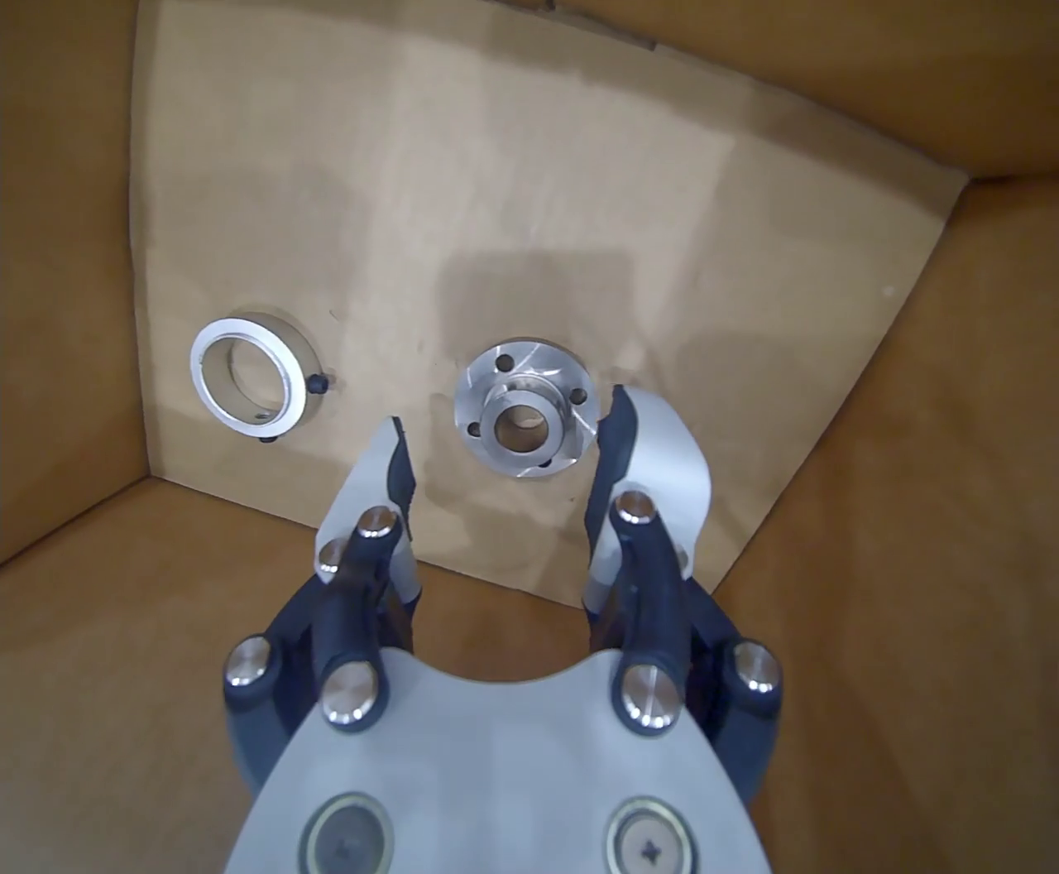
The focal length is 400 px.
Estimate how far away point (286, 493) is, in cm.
18.8
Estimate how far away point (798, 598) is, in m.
0.14
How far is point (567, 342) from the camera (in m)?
0.15
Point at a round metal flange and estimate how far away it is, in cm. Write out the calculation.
Position in the image: (527, 401)
Edge pixels: (455, 408), (599, 408)
Apparent size = 599 − 455 = 144 px
True size ≈ 5.6 cm
Distance = focal length × true size ÷ apparent size = 400 × 5.6 ÷ 144 = 15.6 cm
